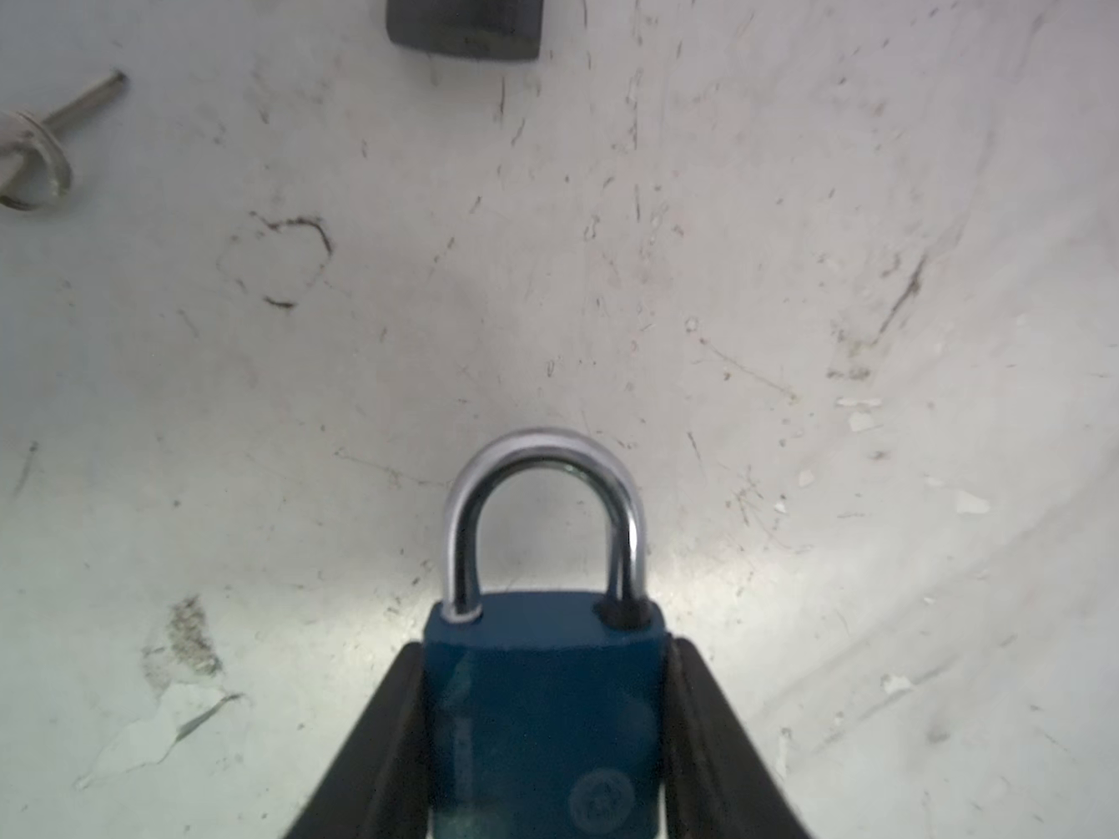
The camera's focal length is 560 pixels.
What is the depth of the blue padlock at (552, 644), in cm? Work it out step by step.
Real span ~ 3.5 cm
Endpoints: (425, 639), (664, 650)
Span in pixels = sqrt((664 - 425)**2 + (650 - 639)**2) = 239 px
Distance from the camera = focal length * real span / span in pixels = 560 * 3.5 / 239 = 8.2 cm
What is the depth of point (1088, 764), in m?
0.15
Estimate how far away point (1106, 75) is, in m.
0.13
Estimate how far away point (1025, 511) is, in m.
0.14
